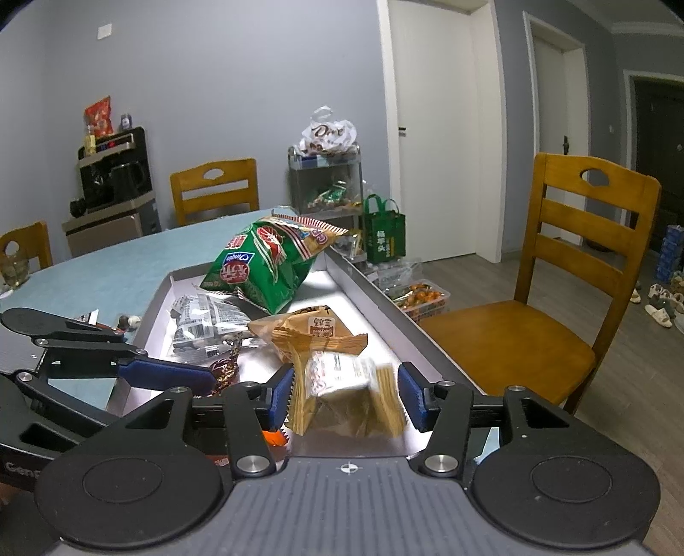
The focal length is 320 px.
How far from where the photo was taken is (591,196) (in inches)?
25.36

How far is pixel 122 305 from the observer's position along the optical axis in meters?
0.349

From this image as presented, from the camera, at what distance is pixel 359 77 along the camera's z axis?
145.8 centimetres

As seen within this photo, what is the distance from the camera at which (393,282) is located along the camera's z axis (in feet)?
5.660

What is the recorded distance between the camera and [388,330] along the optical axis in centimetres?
22.8

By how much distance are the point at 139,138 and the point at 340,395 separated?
1.695 meters

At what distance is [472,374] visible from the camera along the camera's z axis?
26.40 inches

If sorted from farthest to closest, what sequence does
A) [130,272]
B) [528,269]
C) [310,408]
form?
1. [528,269]
2. [130,272]
3. [310,408]

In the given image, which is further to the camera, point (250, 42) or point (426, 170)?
point (426, 170)

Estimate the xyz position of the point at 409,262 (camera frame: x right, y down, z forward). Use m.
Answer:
(0.351, -0.192, 1.831)

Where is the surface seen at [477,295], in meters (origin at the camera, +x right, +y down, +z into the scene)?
(0.781, 0.002, 1.845)

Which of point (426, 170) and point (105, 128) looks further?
point (426, 170)

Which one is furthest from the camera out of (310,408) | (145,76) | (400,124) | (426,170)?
(426,170)

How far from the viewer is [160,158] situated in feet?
4.333

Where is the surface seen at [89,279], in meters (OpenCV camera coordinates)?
(-0.499, -0.030, 0.462)

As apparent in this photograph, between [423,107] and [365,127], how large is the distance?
0.496m

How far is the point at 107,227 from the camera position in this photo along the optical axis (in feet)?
3.421

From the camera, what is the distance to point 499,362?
689 millimetres

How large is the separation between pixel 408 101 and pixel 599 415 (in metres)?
1.971

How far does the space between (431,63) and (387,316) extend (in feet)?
7.094

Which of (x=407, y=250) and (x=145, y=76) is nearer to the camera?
(x=145, y=76)

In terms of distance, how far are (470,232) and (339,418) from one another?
2.410 m

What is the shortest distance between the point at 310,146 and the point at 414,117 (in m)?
0.839
